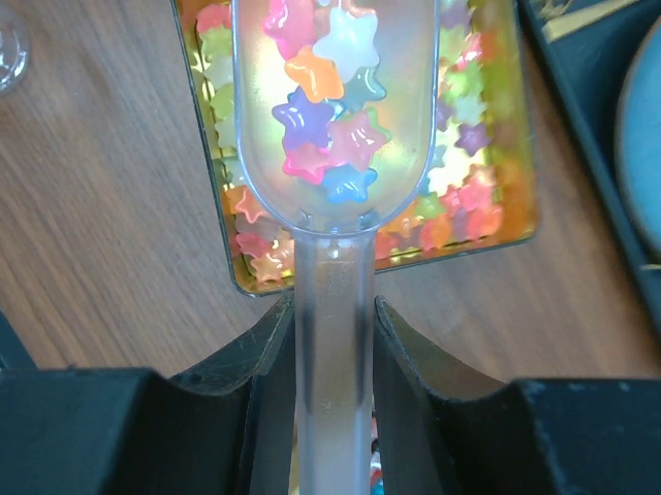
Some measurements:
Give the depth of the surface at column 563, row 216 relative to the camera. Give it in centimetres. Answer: 28 centimetres
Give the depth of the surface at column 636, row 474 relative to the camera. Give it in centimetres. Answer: 3 centimetres
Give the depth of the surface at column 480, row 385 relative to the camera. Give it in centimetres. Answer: 7 centimetres
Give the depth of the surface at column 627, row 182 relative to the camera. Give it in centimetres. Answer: 25 centimetres
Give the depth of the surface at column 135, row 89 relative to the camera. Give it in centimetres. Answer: 25 centimetres
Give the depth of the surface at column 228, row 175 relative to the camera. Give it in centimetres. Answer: 24 centimetres
